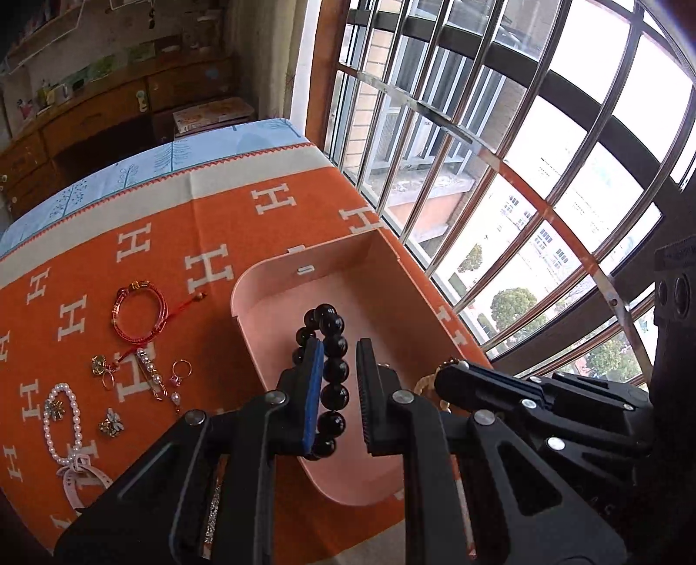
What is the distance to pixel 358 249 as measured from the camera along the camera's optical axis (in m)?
0.235

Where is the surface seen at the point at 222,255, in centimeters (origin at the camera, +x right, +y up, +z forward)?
(-11.5, 1.7, 24.2)

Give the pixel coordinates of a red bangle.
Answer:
(139, 313)

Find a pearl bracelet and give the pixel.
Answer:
(61, 422)

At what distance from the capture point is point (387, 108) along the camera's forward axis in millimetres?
592

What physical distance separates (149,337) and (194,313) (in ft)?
0.156

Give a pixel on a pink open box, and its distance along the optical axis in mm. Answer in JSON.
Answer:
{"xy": [279, 278], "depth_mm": 209}

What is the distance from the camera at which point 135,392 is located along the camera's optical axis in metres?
0.152

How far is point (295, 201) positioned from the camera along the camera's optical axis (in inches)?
11.86

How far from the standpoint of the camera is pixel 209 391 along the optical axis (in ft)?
0.556

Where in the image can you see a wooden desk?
(87, 117)

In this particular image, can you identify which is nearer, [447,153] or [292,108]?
[447,153]

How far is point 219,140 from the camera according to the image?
371 millimetres

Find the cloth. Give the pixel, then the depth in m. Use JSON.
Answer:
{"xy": [152, 226], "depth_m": 0.248}

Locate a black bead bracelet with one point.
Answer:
(333, 343)

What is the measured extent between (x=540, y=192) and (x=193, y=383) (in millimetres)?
513

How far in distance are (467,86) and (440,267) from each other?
42.7 centimetres

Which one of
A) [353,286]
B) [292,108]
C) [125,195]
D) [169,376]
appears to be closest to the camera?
[169,376]

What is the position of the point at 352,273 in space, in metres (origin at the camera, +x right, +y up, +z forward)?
(0.011, -0.001, 0.250)

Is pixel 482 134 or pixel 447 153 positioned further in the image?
pixel 447 153

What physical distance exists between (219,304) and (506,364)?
2.012 ft

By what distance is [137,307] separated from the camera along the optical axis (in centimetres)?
19.3

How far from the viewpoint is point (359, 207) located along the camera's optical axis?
31.1 cm
